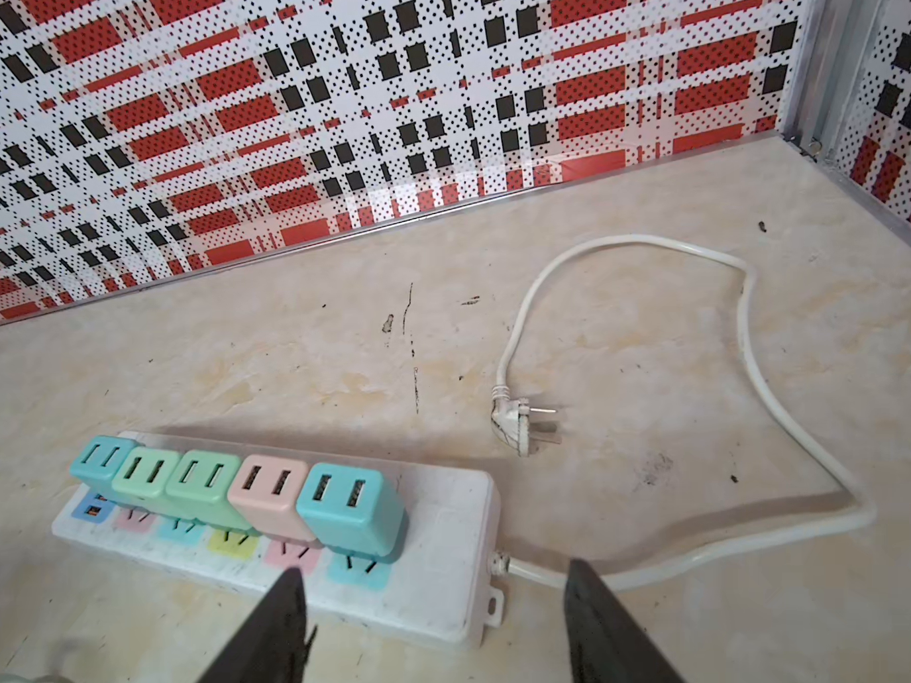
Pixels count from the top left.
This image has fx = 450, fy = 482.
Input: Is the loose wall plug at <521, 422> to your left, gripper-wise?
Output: no
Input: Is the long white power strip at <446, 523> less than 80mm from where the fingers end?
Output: no
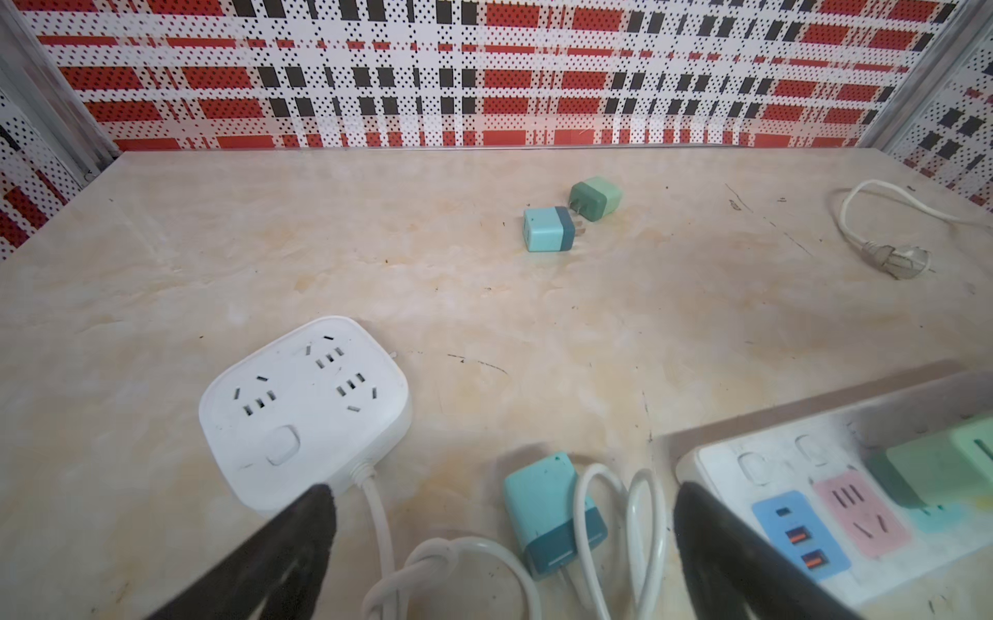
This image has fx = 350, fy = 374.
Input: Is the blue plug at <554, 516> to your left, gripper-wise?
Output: no
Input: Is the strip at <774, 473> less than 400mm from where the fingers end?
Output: yes
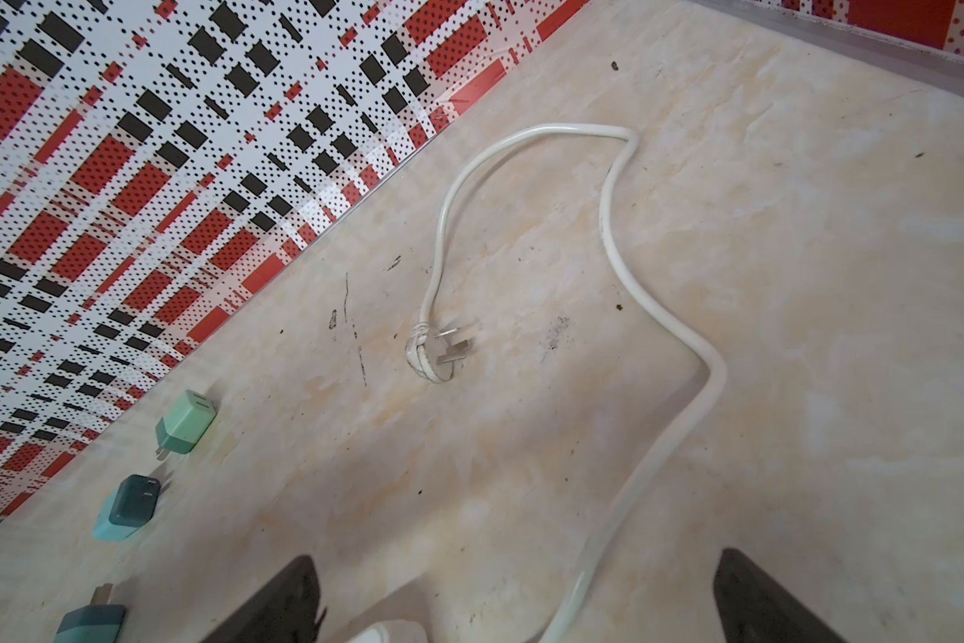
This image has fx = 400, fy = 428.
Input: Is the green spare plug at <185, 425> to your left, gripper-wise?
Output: yes
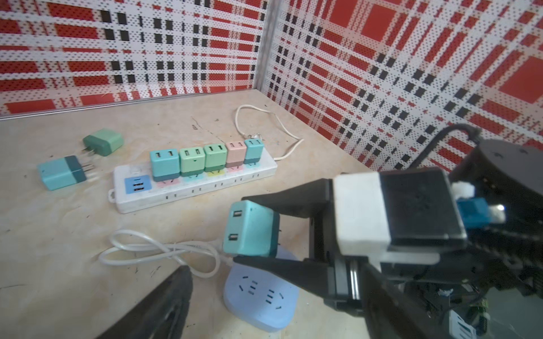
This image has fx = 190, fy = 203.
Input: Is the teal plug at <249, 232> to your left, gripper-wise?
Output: yes
